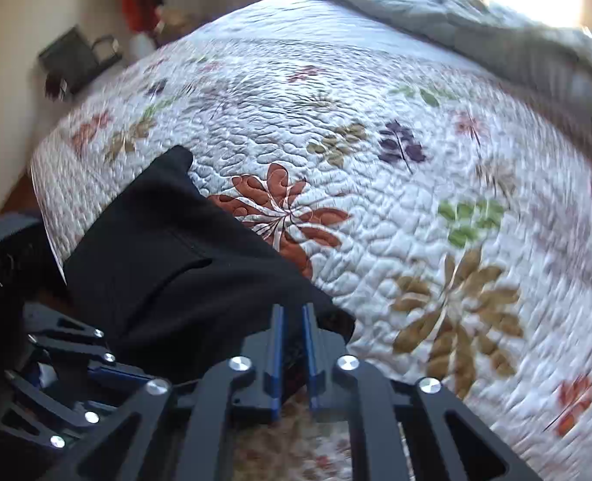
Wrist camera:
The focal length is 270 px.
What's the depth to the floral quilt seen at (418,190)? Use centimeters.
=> 26.9 cm
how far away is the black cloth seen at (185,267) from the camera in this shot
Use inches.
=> 7.4 in
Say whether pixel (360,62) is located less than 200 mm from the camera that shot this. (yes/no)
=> no
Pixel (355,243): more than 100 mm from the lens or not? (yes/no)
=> yes
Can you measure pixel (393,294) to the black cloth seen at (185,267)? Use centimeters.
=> 17.2 cm
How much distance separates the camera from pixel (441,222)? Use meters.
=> 0.246 m
